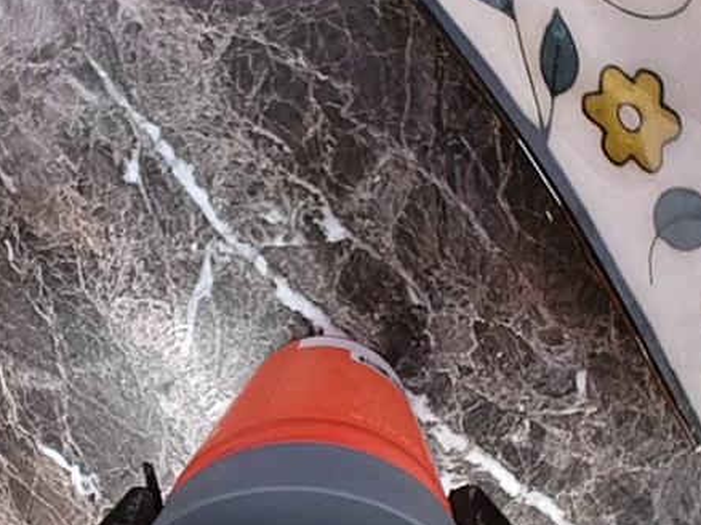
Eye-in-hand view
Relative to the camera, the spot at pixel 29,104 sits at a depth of 176 millimetres.
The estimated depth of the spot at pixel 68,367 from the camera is 179 millimetres.
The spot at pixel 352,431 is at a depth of 88 millimetres.
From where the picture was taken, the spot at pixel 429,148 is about 166 millimetres away.
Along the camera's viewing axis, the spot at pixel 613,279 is 145 millimetres out.
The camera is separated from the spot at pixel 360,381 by 131 millimetres.
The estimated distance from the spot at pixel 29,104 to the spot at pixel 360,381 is 158 millimetres.
